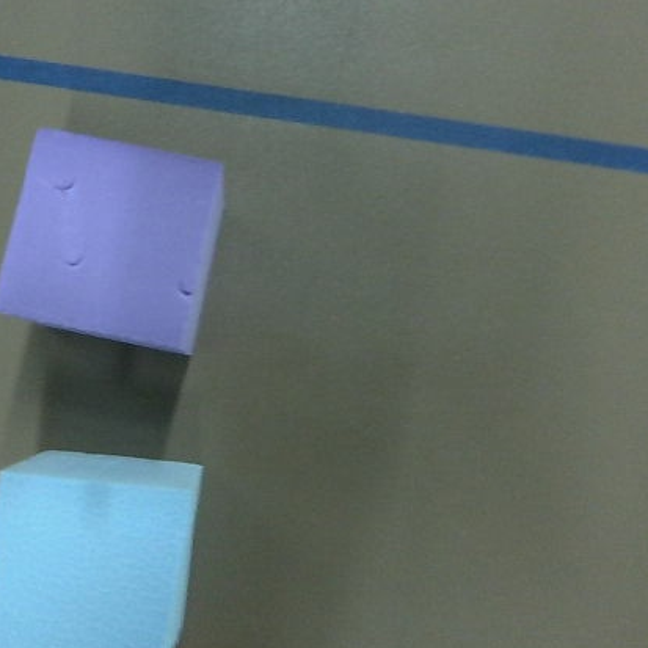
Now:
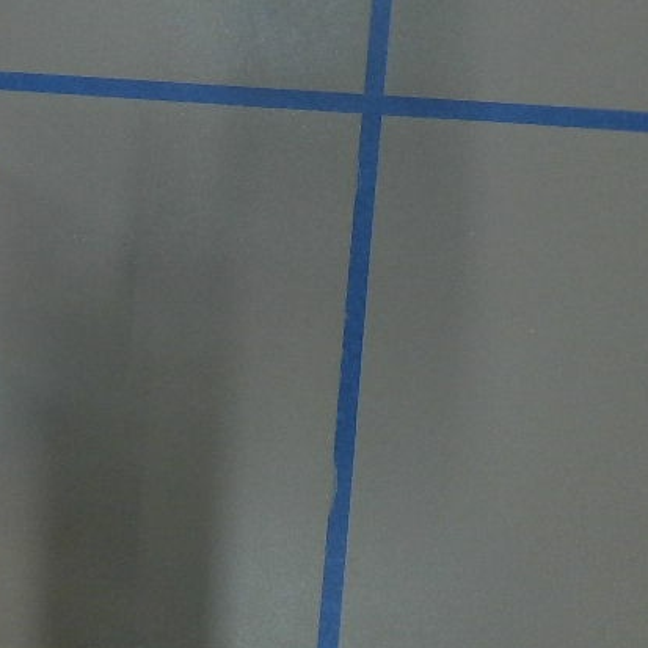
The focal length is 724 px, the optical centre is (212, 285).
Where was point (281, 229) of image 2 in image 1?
[313, 259]
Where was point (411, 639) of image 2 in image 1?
out of view
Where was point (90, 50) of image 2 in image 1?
[125, 48]
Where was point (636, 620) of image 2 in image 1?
out of view
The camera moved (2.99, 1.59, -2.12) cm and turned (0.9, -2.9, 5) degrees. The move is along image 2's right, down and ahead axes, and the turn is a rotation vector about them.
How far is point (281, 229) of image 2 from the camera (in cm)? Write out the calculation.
In image 1: (313, 259)
Lens distortion: small
With the camera's turn undone = (313, 259) rotated by (-0.9, 2.9, -5) degrees = (348, 260)
Shift in x = 348 − 281 = 67 px
Pixels from centre = 348 − 212 = 136 px
Depth = (focal length × move right − pixels from centre × move ahead) / shift = (724 × 2.99 − 136 × (-2.12)) / 67 = (2164.76 − (-288.32)) / 67 = 2453.08 / 67 = 36.6 cm
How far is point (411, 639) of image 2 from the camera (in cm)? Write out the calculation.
In image 1: out of view, so can't triangulate
Depth by eye ≈ 35.1 cm
